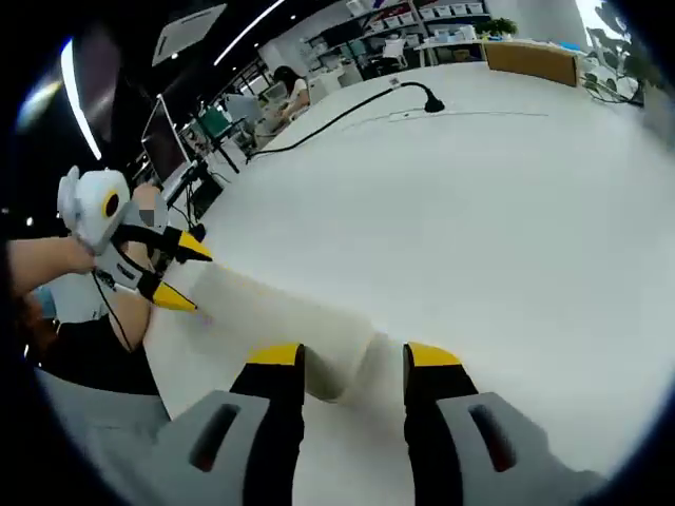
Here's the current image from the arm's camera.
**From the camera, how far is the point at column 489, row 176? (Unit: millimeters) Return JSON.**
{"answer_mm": 185}

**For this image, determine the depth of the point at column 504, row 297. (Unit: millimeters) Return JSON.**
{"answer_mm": 118}

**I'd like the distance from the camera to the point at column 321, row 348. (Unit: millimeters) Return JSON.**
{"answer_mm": 118}

